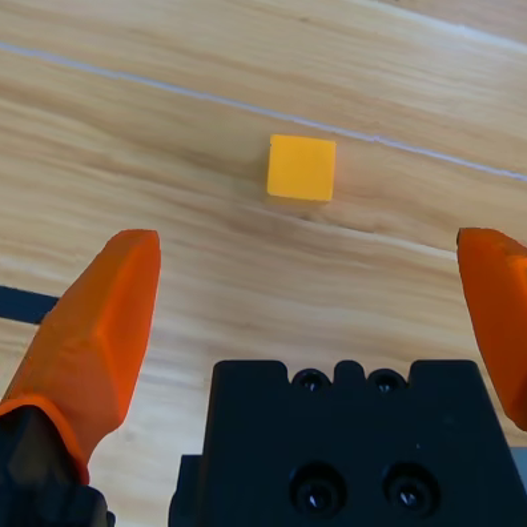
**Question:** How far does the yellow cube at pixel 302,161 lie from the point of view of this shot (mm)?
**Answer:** 324

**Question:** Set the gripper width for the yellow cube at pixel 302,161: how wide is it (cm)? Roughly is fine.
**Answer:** 4

